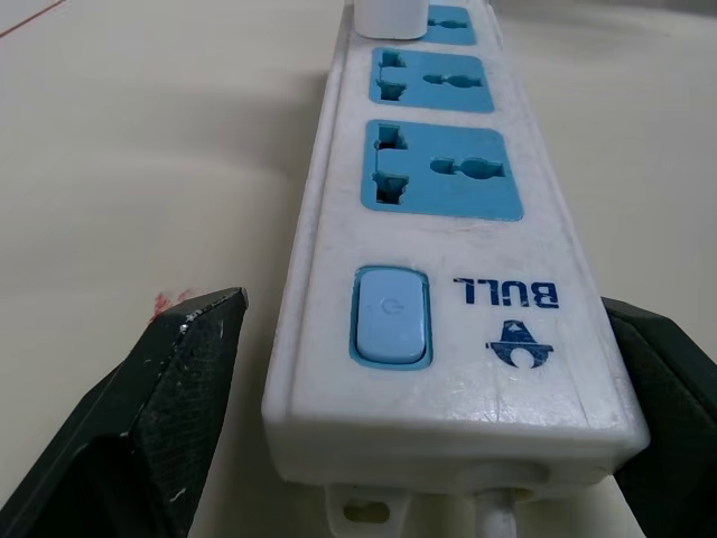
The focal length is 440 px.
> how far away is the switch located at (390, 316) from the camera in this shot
Around 71 mm.
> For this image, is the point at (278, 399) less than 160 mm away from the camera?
Yep.
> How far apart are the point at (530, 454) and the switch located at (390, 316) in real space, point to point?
Around 29 mm.
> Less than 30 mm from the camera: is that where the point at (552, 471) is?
Nope.
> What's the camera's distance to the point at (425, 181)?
Around 95 mm.
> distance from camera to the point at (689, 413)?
Around 60 mm.
